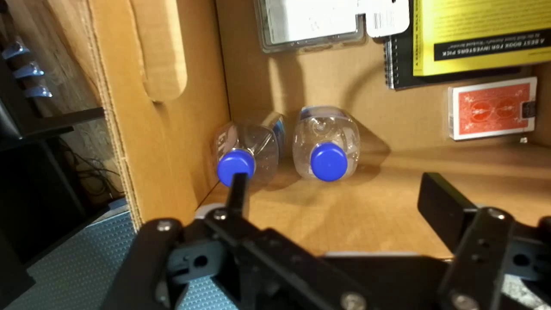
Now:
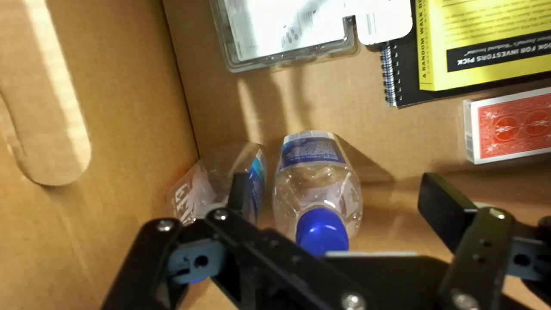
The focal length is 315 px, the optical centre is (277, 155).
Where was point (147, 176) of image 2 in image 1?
[201, 120]
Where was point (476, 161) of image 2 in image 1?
[455, 137]
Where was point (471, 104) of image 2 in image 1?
[453, 89]
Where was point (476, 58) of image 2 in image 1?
[456, 51]
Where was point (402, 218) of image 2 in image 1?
[391, 171]
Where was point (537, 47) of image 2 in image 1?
[504, 45]
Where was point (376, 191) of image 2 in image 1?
[373, 156]
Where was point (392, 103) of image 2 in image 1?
[391, 86]
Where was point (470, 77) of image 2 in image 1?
[452, 66]
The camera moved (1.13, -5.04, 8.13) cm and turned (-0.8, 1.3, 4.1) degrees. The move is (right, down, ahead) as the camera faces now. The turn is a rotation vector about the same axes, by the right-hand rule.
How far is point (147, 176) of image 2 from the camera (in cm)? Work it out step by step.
Same point in image 1: (201, 120)
Lens distortion: small
Corrected for the turn = (201, 120) rotated by (0.8, -1.3, -4.1) degrees = (191, 121)
Parallax in y = 121 − 176 = -55 px
Pixels from centre = 121 − 155 = -34 px
Depth = (focal length × move down − pixels from centre × move ahead) ÷ parallax = (315 × (-5.04) − (-34) × 8.13) ÷ (-55) = (-1587.6 − (-276.42)) ÷ (-55) = -1311.18 ÷ (-55) = 23.8 cm
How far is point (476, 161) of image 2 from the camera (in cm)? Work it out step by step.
Same point in image 1: (455, 137)
Lens distortion: small
Corrected for the turn = (455, 137) rotated by (0.8, -1.3, -4.1) degrees = (444, 121)
Parallax in y = 121 − 161 = -40 px
Pixels from centre = 121 − 155 = -34 px
Depth = (focal length × move down − pixels from centre × move ahead) ÷ parallax = (315 × (-5.04) − (-34) × 8.13) ÷ (-40) = (-1587.6 − (-276.42)) ÷ (-40) = -1311.18 ÷ (-40) = 32.8 cm
